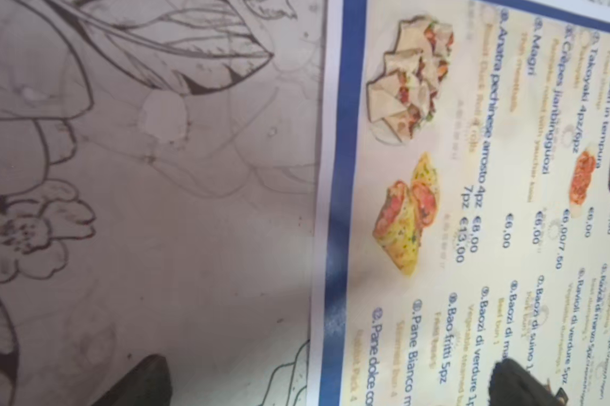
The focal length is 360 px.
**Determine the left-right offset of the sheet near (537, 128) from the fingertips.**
Right: 3 in.

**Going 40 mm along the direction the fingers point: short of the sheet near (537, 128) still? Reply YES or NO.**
YES.

